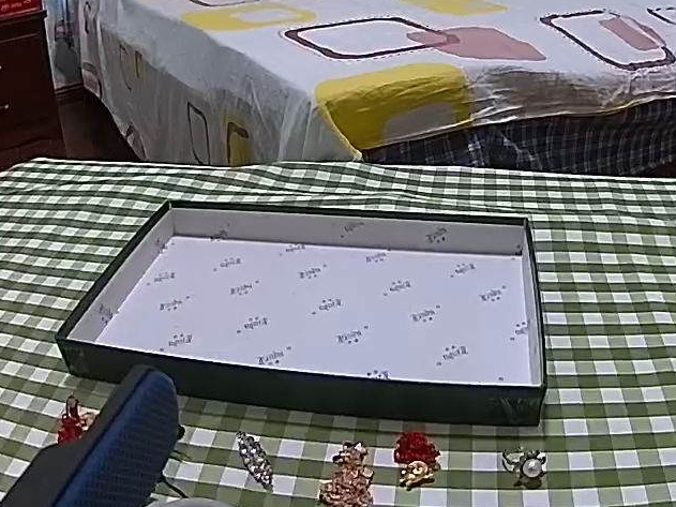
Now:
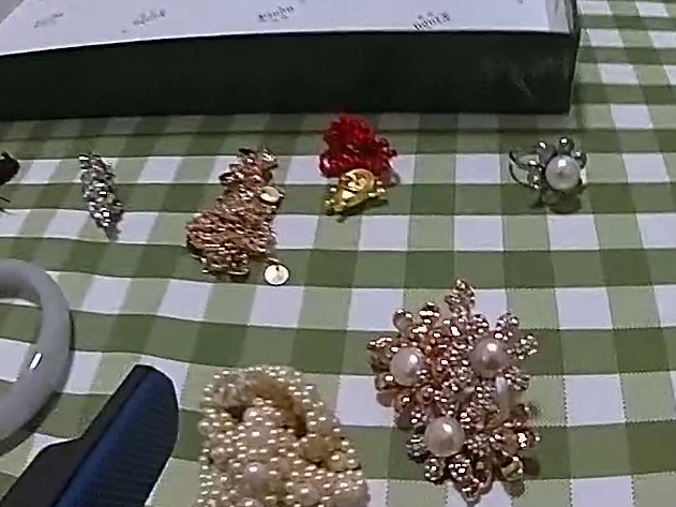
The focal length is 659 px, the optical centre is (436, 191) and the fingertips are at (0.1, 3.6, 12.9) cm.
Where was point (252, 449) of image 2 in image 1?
out of view
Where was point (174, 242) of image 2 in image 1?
[310, 496]
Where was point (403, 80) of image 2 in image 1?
[439, 404]
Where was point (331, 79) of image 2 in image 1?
[395, 401]
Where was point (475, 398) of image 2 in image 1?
out of view
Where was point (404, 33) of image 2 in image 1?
[438, 383]
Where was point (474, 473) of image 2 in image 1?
out of view
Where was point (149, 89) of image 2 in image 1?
[273, 393]
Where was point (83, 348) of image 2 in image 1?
out of view
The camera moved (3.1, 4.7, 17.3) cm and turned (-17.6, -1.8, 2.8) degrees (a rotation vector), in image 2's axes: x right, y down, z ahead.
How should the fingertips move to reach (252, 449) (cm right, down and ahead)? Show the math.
In image 1: out of view, so can't triangulate
Depth ≈ 12.9 cm
Right of the camera ≈ -3.9 cm
Down from the camera ≈ 5.5 cm
Offset = (right, down, depth) − fingertips = (-3.9, 5.5, 12.9) − (0.1, 3.6, 12.9) = (-4.0, 1.9, 0.0) cm
Would closing now pinch that exact spot? maybe
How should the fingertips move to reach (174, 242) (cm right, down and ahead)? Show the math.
In image 1: (310, 496)
Lens distortion: large, but it has little effect on this depth
Without the rotation = (310, 496) rotated by (17.6, 1.8, -2.8) degrees = (350, 278)
Disparity in x = 350 − 174 = 176 px
Pixels from centre = 350 − 436 = -86 px
Depth = (focal length × move right − pixels from centre × move ahead) ÷ disparity = (659 × 3.1 − (-86) × 17.3) ÷ 176 = (2042.9 − (-1487.8)) ÷ 176 = 3530.7 ÷ 176 = 20.1 cm
Right of the camera ≈ -8.5 cm
Down from the camera ≈ 1.6 cm
Offset = (right, down, depth) − fingertips = (-8.5, 1.6, 20.1) − (0.1, 3.6, 12.9) = (-8.6, -2.0, 7.2) cm
Would closing now pinch that exact spot? no
